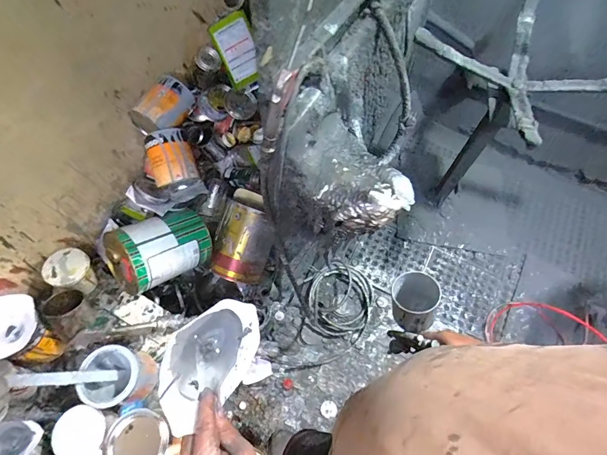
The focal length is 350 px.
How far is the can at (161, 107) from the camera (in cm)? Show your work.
Edge pixels: (140, 129), (185, 85)
Actual size ≈ 16.1 cm
Size in pixels = sqrt((185 - 140)^2 + (129 - 85)^2) = 63 px
Depth = focal length * actual size / size in pixels = 350 * 16.1 / 63 = 89.4 cm
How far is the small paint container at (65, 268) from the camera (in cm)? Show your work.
Edge pixels: (40, 274), (95, 275)
Actual size ≈ 13.1 cm
Size in pixels = sqrt((95 - 40)^2 + (275 - 274)^2) = 55 px
Depth = focal length * actual size / size in pixels = 350 * 13.1 / 55 = 83.4 cm
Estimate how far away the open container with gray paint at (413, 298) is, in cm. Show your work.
Edge pixels: (416, 271), (416, 333)
Actual size ≈ 10.9 cm
Size in pixels = 333 - 271 = 62 px
Depth = focal length * actual size / size in pixels = 350 * 10.9 / 62 = 61.5 cm
